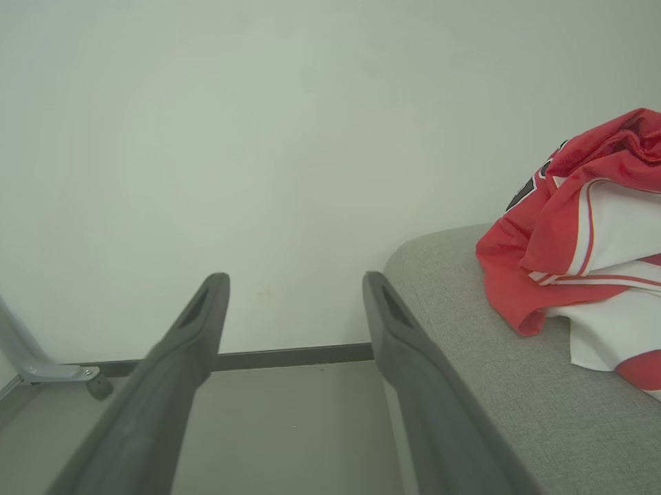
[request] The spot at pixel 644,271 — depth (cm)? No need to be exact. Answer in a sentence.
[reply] Seen from the camera, the spot at pixel 644,271 lies at a depth of 27 centimetres.
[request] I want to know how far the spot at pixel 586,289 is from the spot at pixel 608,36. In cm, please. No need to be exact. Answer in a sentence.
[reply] The spot at pixel 586,289 and the spot at pixel 608,36 sit about 46 centimetres from each other.
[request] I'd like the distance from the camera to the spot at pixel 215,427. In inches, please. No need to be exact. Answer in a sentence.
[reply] The distance from the camera to the spot at pixel 215,427 is 26 inches.
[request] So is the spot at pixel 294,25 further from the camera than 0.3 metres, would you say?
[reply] yes
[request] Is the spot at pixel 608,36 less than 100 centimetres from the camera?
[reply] yes
